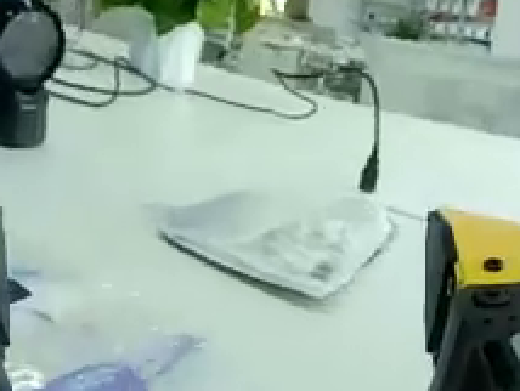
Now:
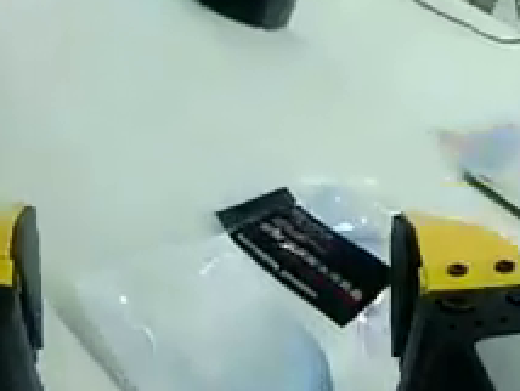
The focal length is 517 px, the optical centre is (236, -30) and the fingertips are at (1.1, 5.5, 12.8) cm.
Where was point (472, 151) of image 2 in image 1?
[177, 219]
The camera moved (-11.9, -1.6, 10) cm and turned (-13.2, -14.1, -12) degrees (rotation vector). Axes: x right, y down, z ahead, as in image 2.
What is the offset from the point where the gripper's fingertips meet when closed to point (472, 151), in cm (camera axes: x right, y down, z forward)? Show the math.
Same point in image 1: (177, 219)
Lens distortion: too large to triangulate
Depth by eye ≈ 26.3 cm
Right of the camera ≈ 13.6 cm
Down from the camera ≈ 10.5 cm
From the fingertips = (right, down, depth) - fingertips = (13.6, 10.5, 26.3) - (1.1, 5.5, 12.8) = (12.5, 5.0, 13.5) cm
Between the fingers? no
